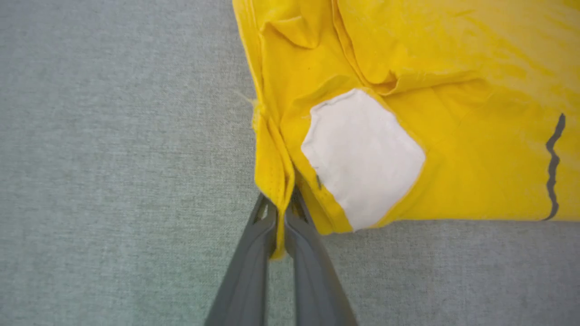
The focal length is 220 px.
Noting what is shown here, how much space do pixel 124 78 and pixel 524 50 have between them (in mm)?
276

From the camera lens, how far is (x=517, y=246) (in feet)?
0.410

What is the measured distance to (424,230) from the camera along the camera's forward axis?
122 millimetres

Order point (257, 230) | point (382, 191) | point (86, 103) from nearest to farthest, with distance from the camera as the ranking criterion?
point (257, 230), point (382, 191), point (86, 103)

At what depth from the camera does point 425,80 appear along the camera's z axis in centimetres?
13.1

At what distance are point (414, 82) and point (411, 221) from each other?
8.0 cm

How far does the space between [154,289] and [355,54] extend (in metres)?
0.165

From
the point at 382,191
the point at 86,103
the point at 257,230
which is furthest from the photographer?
the point at 86,103

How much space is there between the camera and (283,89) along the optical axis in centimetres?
11.8

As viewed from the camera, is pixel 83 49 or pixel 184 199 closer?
pixel 184 199

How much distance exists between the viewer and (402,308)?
0.372 ft

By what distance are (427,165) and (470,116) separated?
0.169 ft

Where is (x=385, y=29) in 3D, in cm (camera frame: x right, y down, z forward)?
(6.3, -8.3, 14.2)

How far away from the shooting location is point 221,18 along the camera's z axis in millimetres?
152

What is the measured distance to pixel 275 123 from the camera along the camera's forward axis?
0.353 feet

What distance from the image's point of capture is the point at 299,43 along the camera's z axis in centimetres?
13.0

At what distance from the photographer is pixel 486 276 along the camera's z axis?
0.120m

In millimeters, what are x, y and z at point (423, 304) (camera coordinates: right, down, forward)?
(72, 78, 114)

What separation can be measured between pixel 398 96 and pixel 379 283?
0.350ft

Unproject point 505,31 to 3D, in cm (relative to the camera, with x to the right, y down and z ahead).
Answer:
(16.5, -9.6, 15.8)

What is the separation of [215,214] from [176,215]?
0.020m

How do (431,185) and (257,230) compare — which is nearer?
(257,230)

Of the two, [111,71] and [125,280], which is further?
[111,71]
